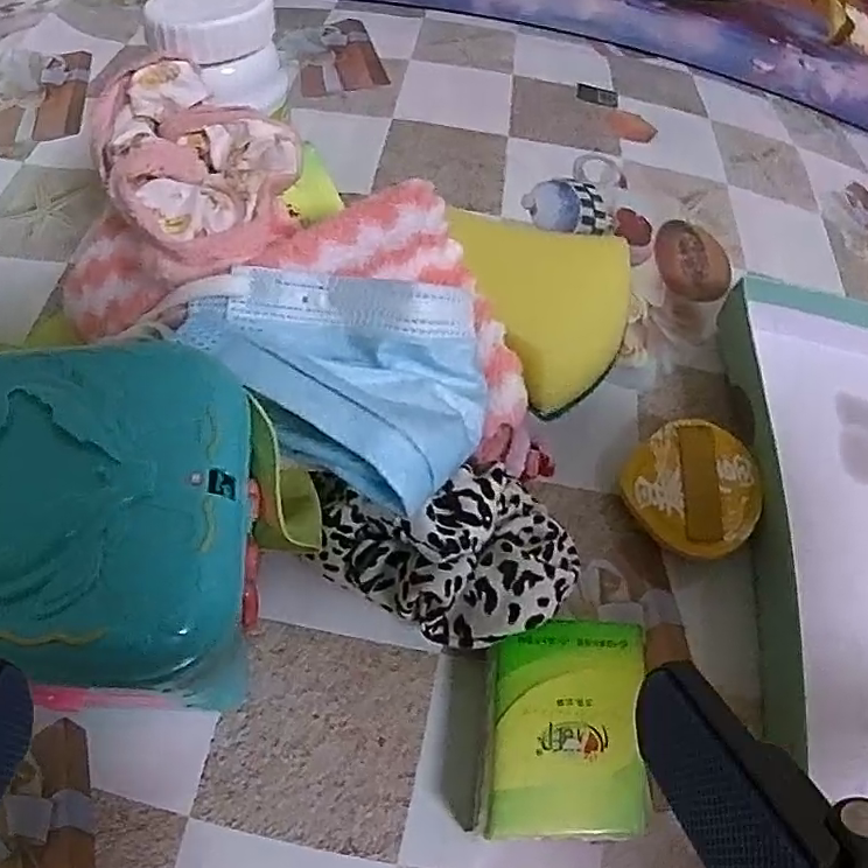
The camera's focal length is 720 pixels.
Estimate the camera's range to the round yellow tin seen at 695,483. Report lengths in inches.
The depth is 8.7 inches.
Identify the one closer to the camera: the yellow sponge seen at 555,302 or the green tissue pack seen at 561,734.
The green tissue pack is nearer.
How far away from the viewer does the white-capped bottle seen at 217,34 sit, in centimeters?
22.3 centimeters or so.
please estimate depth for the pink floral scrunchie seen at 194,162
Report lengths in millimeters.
It's roughly 226 millimeters from the lens.
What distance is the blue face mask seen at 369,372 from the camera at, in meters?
It's about 0.190 meters away.
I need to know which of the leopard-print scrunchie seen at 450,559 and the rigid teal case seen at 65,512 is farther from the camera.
The leopard-print scrunchie is more distant.
